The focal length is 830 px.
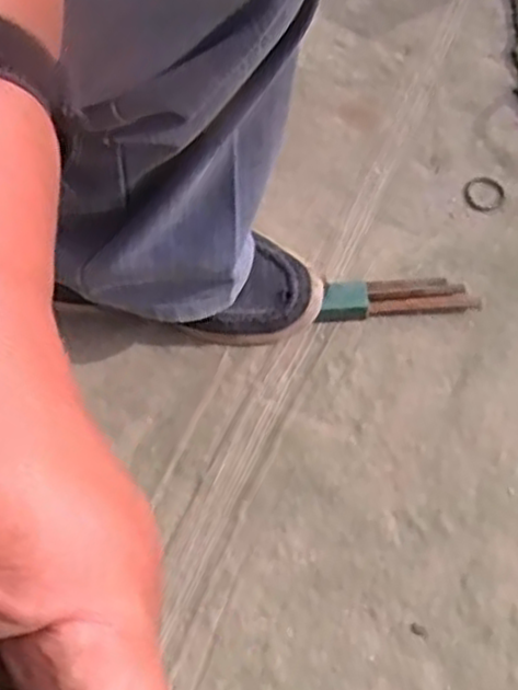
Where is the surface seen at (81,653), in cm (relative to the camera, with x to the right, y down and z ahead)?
(-3.5, 6.2, 17.3)

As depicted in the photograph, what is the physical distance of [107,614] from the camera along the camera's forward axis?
175 millimetres

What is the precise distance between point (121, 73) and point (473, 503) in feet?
1.48

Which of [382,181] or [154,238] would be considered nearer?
[154,238]

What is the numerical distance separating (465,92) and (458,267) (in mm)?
197

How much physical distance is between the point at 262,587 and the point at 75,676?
499 mm

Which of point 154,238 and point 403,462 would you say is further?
point 403,462

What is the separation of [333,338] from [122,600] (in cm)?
54.6

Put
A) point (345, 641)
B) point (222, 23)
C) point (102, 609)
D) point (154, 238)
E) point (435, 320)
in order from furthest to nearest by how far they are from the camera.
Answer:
point (435, 320), point (345, 641), point (154, 238), point (222, 23), point (102, 609)

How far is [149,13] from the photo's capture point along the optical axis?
332mm

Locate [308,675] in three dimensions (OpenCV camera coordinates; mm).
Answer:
(37, 241, 616)

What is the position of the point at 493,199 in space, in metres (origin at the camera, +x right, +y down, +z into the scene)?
(0.216, -0.134, 0.748)

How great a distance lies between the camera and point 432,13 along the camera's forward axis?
80.5cm

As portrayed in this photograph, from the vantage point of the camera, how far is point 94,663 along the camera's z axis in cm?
17.4

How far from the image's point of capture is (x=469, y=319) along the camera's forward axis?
70.6cm

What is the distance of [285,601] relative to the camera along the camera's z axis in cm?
64.6

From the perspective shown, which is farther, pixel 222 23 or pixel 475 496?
pixel 475 496

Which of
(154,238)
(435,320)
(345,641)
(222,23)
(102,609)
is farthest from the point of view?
(435,320)

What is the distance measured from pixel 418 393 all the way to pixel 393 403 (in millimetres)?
23

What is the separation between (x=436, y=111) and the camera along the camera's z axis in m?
0.79

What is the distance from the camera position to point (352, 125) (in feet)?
2.61

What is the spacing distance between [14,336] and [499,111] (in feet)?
2.26

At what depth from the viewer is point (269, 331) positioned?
690 mm
